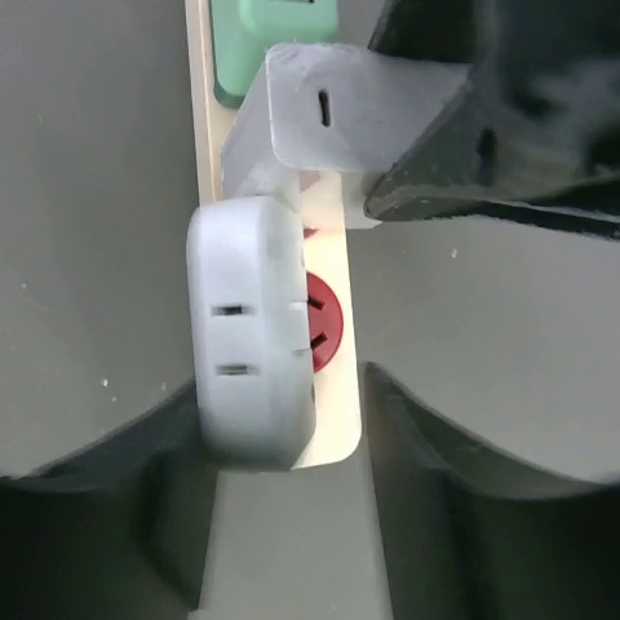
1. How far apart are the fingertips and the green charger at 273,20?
The fingertips are 9.3 cm from the green charger at 273,20.
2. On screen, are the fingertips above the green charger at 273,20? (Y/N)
N.
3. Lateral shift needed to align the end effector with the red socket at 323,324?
Around 0.9 cm to the right.
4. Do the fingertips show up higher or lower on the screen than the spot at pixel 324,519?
In the picture, the fingertips appear higher than the spot at pixel 324,519.
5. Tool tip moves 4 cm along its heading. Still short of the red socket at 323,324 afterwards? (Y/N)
N
